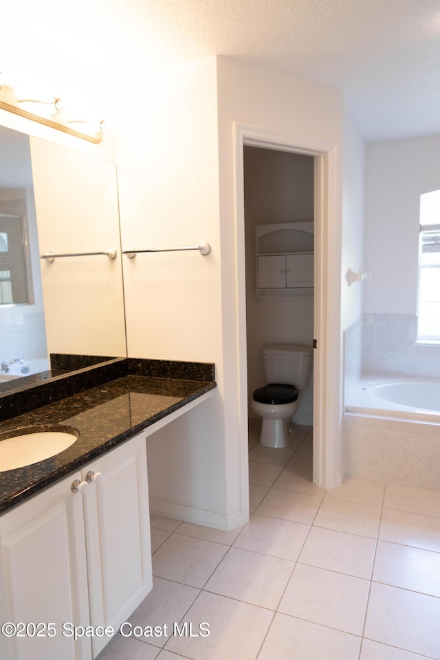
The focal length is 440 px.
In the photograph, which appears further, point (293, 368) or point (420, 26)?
point (293, 368)

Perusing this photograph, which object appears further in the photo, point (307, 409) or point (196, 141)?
point (307, 409)

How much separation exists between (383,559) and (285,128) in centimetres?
222

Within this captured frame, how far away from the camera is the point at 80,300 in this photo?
2227 millimetres

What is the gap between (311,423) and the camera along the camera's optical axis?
12.6ft

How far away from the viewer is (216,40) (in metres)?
1.91

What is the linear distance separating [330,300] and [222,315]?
30.8 inches

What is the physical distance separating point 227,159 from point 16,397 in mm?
1446

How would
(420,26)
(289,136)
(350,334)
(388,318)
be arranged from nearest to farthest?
(420,26) → (289,136) → (350,334) → (388,318)

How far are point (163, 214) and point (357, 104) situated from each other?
1498 millimetres

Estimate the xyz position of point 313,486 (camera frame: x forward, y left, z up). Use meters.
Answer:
(2.85, -0.61, -1.01)

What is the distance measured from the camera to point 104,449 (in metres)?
1.45

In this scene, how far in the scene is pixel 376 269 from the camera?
3.79 m

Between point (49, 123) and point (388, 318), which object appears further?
point (388, 318)

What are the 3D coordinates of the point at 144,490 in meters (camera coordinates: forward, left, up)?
(1.71, 0.30, -0.62)

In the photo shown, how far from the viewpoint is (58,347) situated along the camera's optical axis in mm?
2086

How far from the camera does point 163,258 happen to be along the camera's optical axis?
7.55 ft

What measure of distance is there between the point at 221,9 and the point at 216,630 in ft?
7.89

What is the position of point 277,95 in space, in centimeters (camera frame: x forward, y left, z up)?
(228, -30, 121)

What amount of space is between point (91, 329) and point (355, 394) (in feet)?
6.53

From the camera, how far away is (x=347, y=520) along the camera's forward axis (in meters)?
2.47

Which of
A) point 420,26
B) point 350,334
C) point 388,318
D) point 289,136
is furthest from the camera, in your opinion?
point 388,318

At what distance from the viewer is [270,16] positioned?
1.73 meters
